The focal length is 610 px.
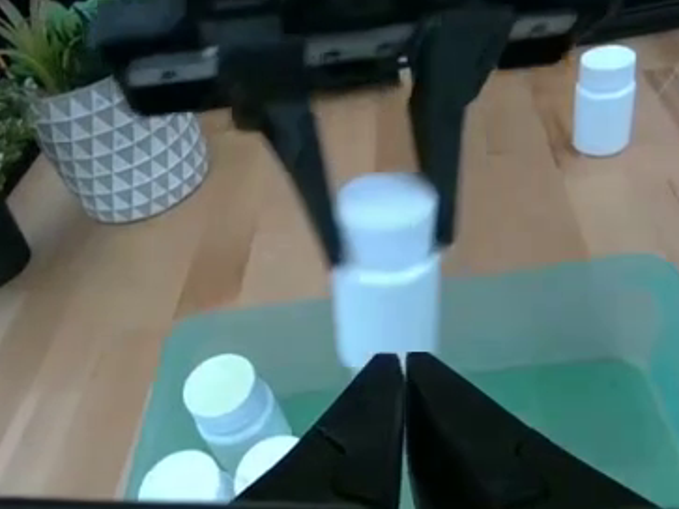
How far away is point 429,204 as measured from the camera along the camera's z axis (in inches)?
8.25

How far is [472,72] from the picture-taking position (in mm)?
220

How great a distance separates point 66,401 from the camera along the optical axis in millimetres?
393

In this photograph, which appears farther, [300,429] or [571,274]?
[300,429]

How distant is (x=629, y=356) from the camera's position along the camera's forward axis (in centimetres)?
32.6

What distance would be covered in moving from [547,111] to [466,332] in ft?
0.964

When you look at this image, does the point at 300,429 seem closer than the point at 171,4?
No

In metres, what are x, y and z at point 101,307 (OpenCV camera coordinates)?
(-0.182, 0.041, 0.459)

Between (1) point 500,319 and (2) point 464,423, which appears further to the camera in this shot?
(1) point 500,319

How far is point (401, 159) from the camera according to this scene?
1.728 feet

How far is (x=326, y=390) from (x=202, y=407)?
0.309ft

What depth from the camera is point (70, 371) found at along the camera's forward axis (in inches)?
16.29

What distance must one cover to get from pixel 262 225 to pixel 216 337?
0.187m

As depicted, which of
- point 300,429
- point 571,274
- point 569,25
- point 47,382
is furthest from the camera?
point 47,382

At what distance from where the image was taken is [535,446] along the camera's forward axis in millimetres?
69

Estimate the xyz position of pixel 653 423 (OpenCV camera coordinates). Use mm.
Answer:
(156, 84, 299)

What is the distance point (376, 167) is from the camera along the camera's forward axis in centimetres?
52.8

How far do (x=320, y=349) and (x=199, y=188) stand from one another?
280 mm

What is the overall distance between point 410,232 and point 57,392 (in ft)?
1.002

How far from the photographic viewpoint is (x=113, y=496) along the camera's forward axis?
33.0 cm

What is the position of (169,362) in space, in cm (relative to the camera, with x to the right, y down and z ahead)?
(-8.7, 5.5, 30.7)

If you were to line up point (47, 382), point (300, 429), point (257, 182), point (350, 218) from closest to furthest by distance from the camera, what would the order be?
point (350, 218)
point (300, 429)
point (47, 382)
point (257, 182)

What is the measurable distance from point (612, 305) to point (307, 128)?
19.0 centimetres
